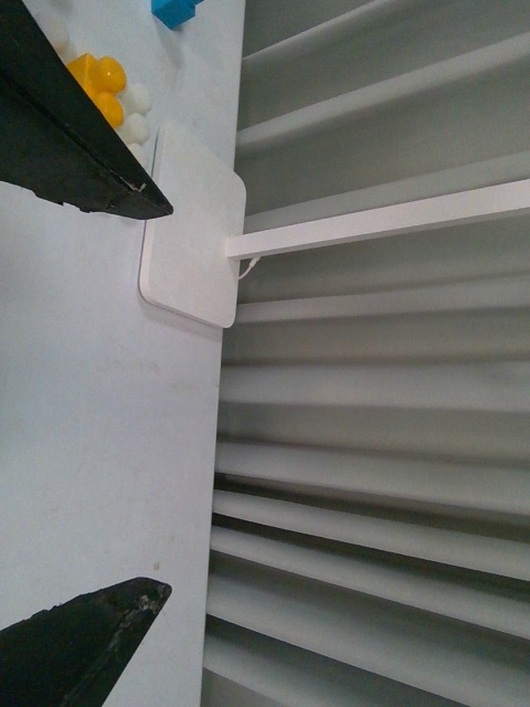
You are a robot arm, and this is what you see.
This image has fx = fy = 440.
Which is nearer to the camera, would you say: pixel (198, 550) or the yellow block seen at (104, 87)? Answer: The yellow block seen at (104, 87).
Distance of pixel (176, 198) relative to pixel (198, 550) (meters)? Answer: Around 0.439 metres.
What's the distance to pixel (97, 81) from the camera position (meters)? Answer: Around 0.397 metres.
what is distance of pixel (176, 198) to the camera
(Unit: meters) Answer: Around 0.501 metres.
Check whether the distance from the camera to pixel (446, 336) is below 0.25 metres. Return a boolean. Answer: False
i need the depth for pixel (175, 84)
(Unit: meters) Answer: Around 0.530 metres.
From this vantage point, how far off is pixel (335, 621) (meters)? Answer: Around 0.504 metres.
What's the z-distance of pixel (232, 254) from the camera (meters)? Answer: Around 0.580 metres.
